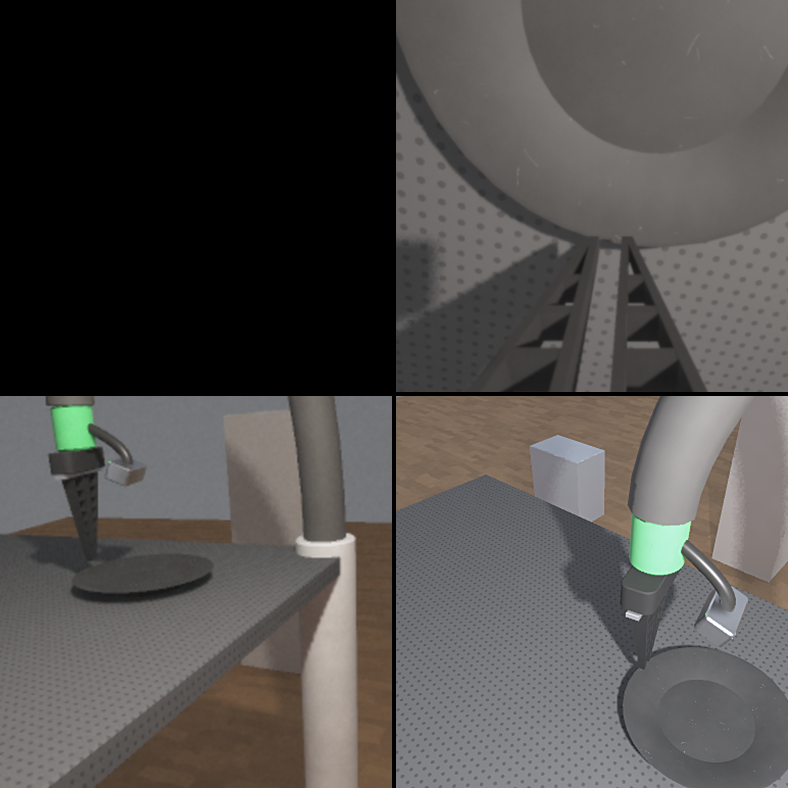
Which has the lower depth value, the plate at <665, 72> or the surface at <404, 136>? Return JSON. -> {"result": "plate at <665, 72>"}
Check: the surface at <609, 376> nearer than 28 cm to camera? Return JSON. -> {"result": true}
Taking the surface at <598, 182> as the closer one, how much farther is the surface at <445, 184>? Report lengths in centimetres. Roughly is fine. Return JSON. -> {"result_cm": 2}
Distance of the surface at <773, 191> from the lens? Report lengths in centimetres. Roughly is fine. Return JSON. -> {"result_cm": 12}
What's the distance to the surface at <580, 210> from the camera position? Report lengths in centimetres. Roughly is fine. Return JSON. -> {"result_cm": 14}
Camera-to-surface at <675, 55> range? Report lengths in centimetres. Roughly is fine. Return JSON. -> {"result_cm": 12}
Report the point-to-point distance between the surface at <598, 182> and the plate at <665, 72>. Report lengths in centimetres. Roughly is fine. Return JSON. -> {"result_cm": 6}
